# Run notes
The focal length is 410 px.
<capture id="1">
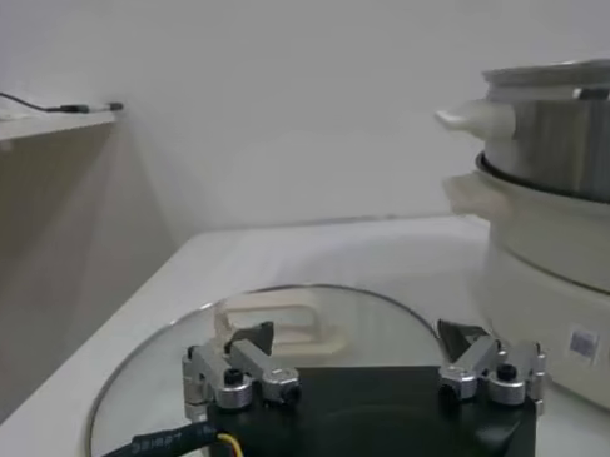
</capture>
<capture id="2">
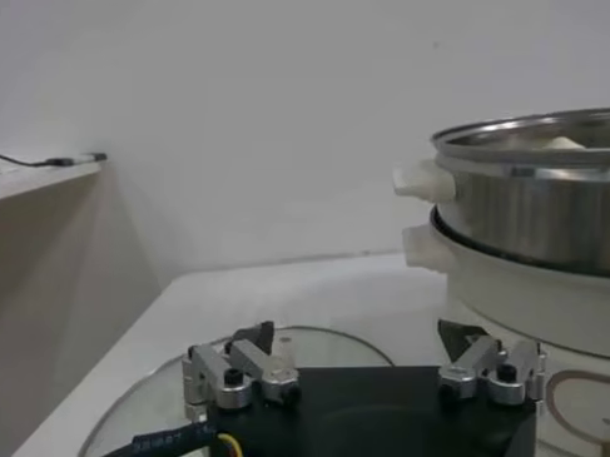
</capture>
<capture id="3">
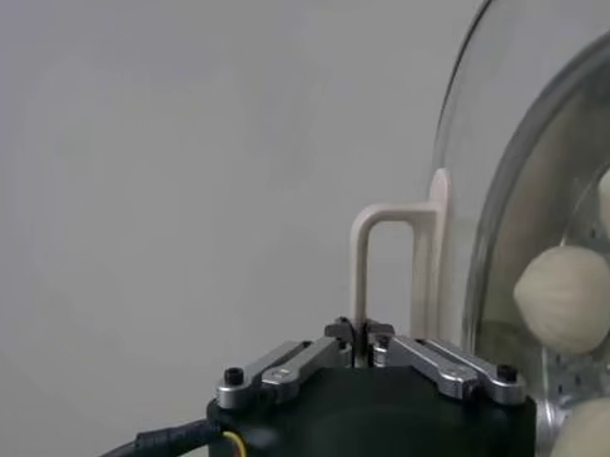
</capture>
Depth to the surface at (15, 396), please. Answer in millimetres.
Approximately 608 millimeters.
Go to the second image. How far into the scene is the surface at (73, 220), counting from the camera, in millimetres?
Approximately 744 millimeters.
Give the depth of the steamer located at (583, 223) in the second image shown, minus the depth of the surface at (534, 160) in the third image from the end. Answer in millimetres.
-35 millimeters.
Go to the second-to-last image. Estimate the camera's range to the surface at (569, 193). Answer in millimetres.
Approximately 219 millimeters.
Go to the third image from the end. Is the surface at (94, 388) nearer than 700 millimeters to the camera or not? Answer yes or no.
Yes.
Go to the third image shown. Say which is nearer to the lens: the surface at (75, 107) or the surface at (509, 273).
The surface at (509, 273).
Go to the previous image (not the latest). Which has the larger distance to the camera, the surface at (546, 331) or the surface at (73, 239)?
The surface at (73, 239).
